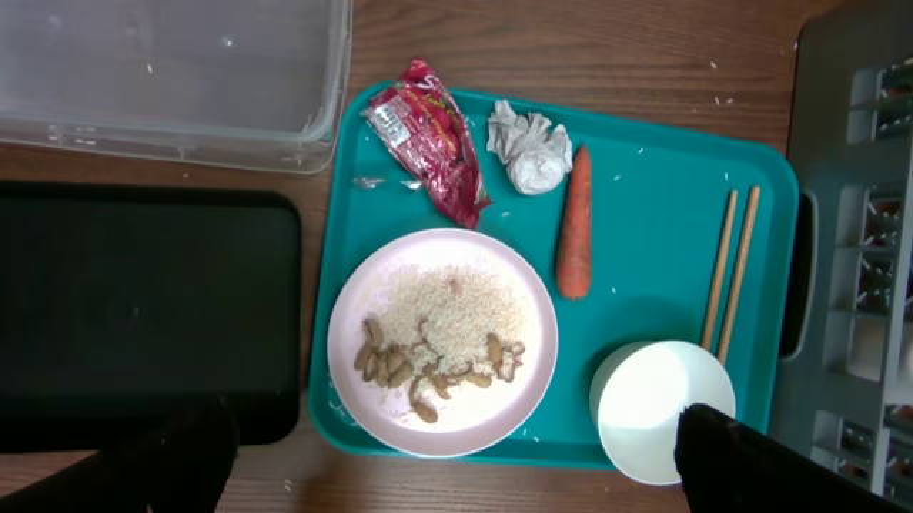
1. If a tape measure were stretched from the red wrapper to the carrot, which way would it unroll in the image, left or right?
Right
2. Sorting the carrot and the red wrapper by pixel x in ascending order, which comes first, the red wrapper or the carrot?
The red wrapper
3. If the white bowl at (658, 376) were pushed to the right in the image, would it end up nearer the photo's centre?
No
